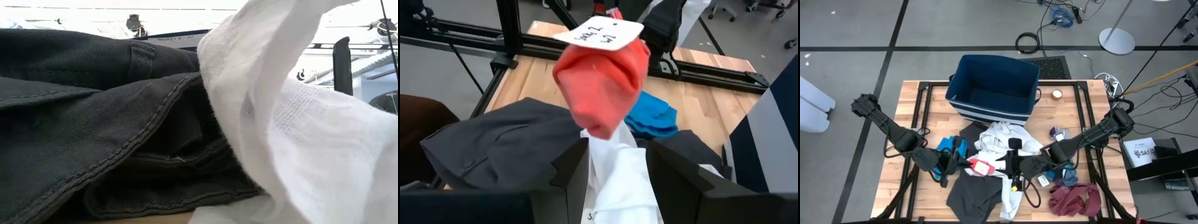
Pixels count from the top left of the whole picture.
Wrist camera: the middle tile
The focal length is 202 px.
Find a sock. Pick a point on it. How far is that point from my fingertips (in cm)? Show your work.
Where the fingertips would meet: pixel (619, 147), depth ≈ 10.9 cm
Sock: pixel (601, 81), depth ≈ 10.6 cm
Ahead = object depth - fingertip depth = 10.6 - 10.9 = -0.3 cm
Right of the fingertips ≈ -1.0 cm
Down from the fingertips ≈ -3.5 cm
Distance = √(ahead² + right² + down²) = √((-0.3)² + (-1.0)² + (-3.5)²) = 3.7 cm
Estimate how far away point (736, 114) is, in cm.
51.7
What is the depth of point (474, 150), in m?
0.312
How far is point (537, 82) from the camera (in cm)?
46.8
